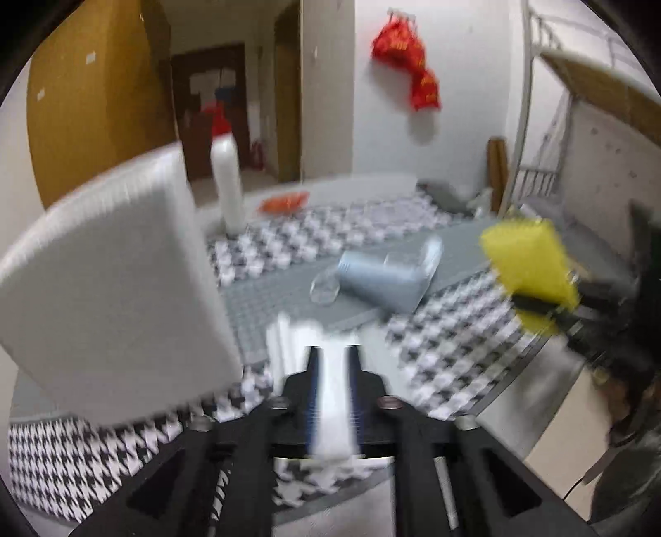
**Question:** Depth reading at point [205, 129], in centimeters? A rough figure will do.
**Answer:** In this image, the depth of point [205, 129] is roughly 274 cm.

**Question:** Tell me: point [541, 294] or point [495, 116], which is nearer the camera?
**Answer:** Of point [541, 294] and point [495, 116], nearest the camera position is point [541, 294].

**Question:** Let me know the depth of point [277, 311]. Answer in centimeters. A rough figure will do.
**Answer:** Relative to the camera, point [277, 311] sits at a depth of 24 cm.

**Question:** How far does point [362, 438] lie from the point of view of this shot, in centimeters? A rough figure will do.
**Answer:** Point [362, 438] lies at roughly 6 cm from the camera.

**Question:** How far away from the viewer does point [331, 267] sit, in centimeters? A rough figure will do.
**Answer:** Point [331, 267] lies at roughly 30 cm from the camera.

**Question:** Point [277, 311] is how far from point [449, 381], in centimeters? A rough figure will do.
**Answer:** As the crow flies, point [449, 381] to point [277, 311] is 17 cm.

